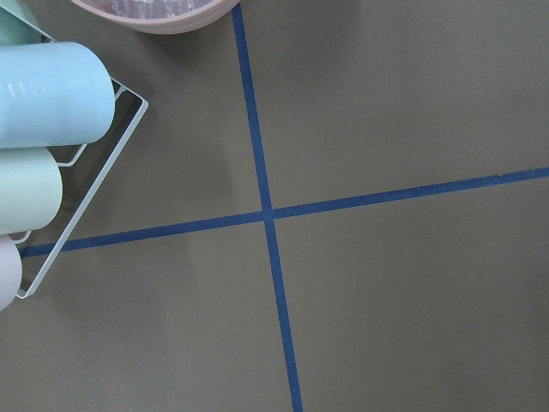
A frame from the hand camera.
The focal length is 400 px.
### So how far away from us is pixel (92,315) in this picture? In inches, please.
15.8in

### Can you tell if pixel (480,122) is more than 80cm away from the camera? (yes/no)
no

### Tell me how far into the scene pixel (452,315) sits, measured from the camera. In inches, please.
16.0in

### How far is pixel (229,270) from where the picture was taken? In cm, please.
40.2cm

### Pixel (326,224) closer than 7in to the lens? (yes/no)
no

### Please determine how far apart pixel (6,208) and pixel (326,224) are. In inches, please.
10.6in

